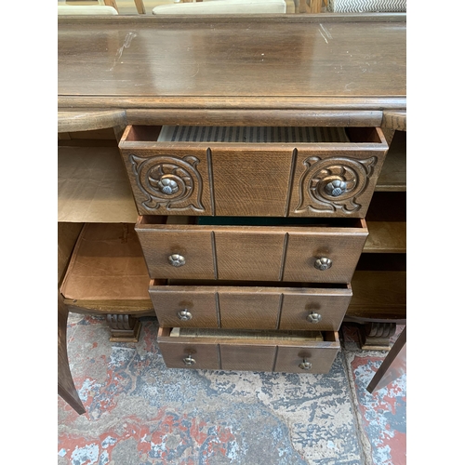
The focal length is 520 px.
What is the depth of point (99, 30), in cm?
113.8
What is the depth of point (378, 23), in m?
1.13
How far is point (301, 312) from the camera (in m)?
1.21
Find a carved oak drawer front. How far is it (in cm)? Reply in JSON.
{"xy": [253, 170], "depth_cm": 93.3}
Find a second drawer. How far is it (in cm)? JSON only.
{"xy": [254, 249], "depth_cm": 106.6}
